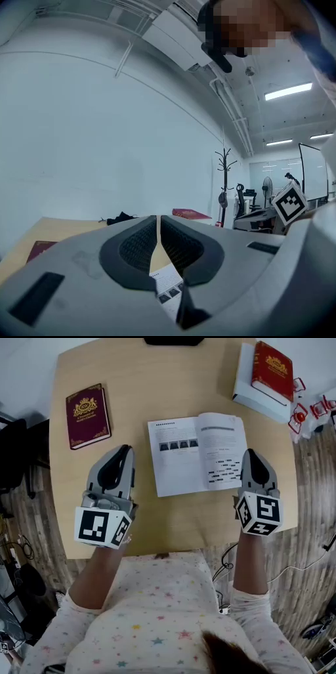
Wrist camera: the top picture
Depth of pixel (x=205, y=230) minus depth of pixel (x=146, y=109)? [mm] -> -799 millimeters
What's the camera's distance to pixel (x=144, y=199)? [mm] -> 792 millimeters
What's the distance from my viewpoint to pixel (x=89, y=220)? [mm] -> 485 millimeters
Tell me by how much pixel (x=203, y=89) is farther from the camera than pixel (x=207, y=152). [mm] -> 308 millimeters
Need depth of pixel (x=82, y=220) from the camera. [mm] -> 452 millimeters
